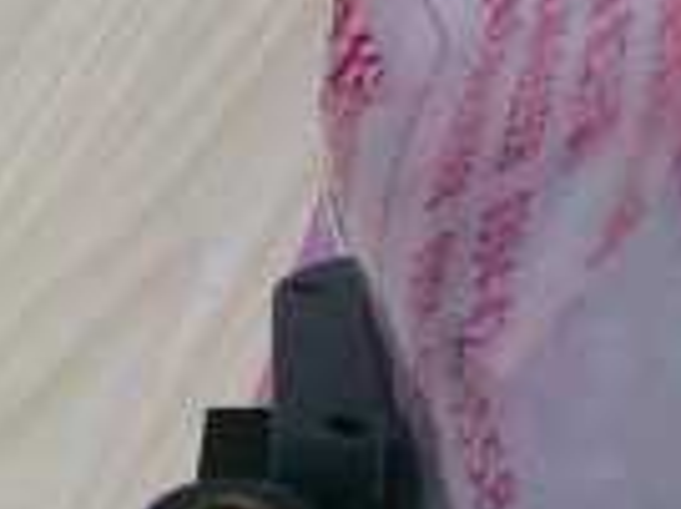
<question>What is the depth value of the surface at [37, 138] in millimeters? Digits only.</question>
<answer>232</answer>
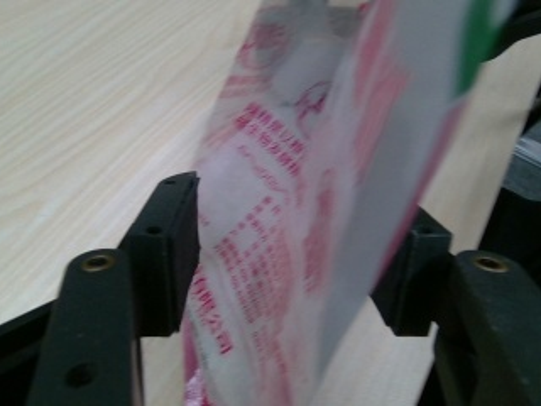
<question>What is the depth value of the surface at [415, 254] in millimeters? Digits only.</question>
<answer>80</answer>
